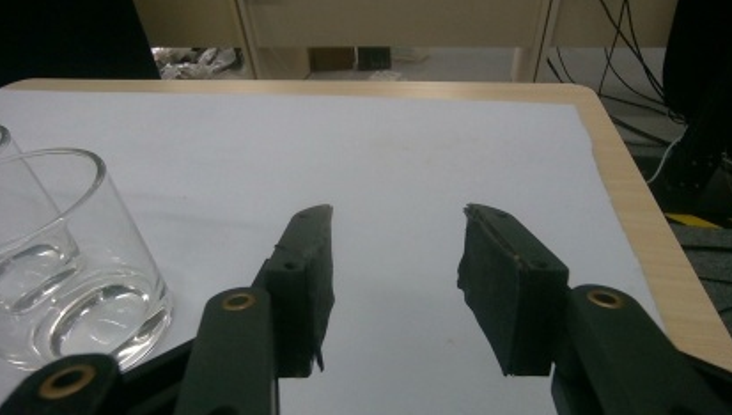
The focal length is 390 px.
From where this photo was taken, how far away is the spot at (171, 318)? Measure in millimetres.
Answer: 196mm.
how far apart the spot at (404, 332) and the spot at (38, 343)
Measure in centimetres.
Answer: 14.9cm.
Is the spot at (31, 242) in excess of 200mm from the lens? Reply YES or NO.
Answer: NO.
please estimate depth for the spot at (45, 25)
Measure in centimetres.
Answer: 111.7cm.
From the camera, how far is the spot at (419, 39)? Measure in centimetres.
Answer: 153.7cm.
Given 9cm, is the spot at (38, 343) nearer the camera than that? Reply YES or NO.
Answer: NO.
